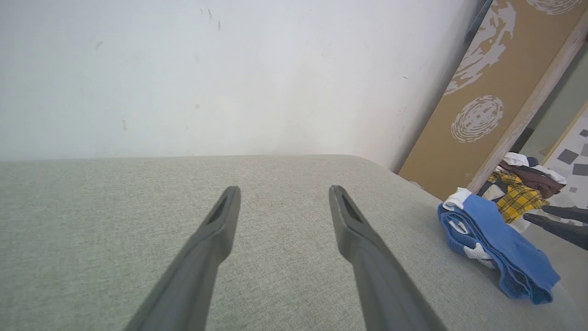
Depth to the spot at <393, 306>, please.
5 centimeters

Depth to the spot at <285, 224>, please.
25 centimeters

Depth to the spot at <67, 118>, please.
35 centimeters

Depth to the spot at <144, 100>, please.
40 centimeters

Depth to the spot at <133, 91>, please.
38 centimeters

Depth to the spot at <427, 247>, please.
28 centimeters

